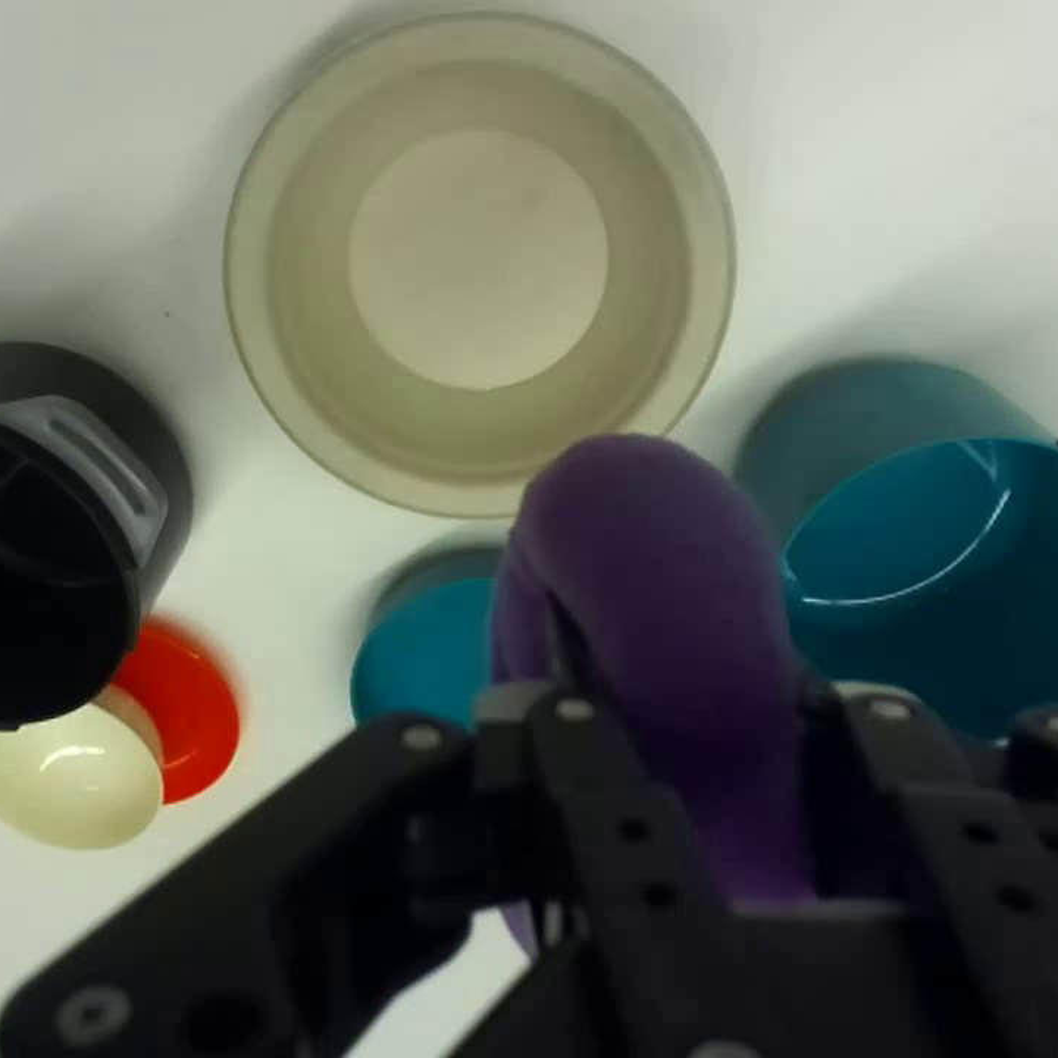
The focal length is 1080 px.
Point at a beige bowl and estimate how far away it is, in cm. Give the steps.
Location: (481, 237)
Opposite edges: (251, 375), (700, 137)
Apparent span = sqrt((700 - 251)^2 + (375 - 137)^2) = 508 px
Physical span: about 16.4 cm
Distance = focal length * physical span / apparent span = 1080 * 16.4 / 508 = 34.9 cm
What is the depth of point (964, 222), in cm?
35.6
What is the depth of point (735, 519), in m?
0.16
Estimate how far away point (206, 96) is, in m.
0.34
